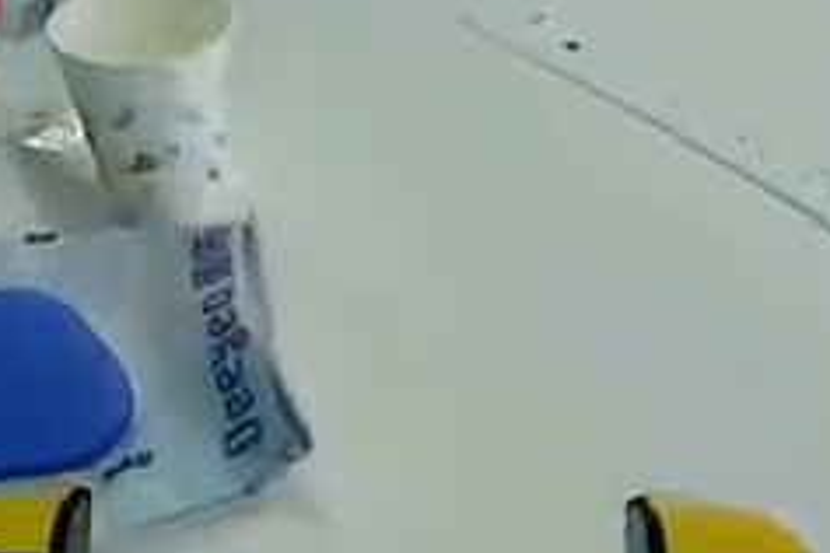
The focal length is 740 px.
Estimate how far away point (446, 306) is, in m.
0.26
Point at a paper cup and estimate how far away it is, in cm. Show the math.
Pixel: (141, 43)
Edge pixels: (71, 101), (225, 95)
Size in the image = sqrt((225 - 71)^2 + (101 - 95)^2) = 154 px
Real size: about 5.5 cm
Depth = focal length * real size / size in the image = 740 * 5.5 / 154 = 26.4 cm
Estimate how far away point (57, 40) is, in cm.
25.5
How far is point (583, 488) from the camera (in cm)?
20.4
